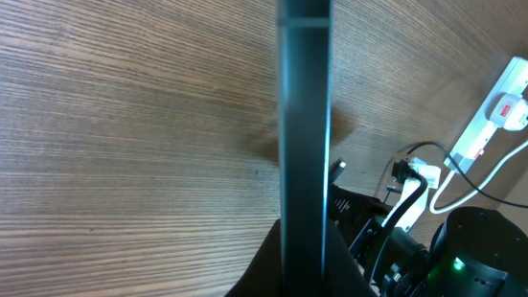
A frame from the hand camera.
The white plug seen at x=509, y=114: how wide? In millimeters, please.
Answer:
About 58 millimeters
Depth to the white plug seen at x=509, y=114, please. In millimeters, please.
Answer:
About 457 millimeters
